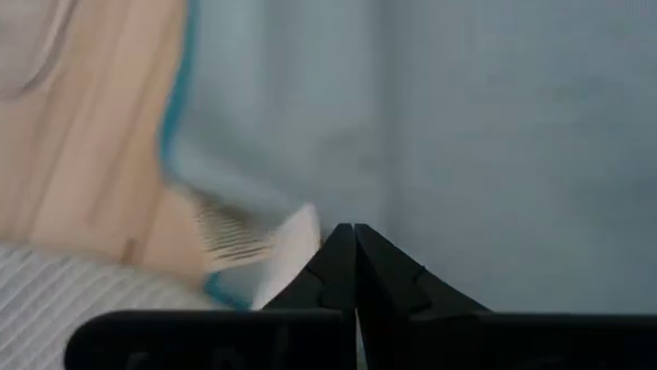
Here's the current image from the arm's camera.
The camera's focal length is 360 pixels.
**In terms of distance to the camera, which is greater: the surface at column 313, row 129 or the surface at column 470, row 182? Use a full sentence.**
Of the surface at column 313, row 129 and the surface at column 470, row 182, the camera is farther from the surface at column 313, row 129.

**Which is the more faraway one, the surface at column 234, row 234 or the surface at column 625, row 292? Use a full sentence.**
Checking the surface at column 234, row 234 against the surface at column 625, row 292, the farther from the camera turns out to be the surface at column 234, row 234.

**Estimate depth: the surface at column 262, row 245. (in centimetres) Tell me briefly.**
The surface at column 262, row 245 sits 15.1cm from the camera.

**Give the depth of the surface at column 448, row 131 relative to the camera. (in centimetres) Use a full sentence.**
Looking through the camera, the surface at column 448, row 131 is about 14.5cm away.

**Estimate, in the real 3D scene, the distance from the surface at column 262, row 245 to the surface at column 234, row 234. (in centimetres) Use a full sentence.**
The distance from the surface at column 262, row 245 to the surface at column 234, row 234 is 1.4cm.

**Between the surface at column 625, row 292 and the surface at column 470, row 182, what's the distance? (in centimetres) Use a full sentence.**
Between the surface at column 625, row 292 and the surface at column 470, row 182, the distance is 6.1cm.

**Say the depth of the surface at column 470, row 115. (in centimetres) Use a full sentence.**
In camera coordinates, the surface at column 470, row 115 has a depth of 14.5cm.

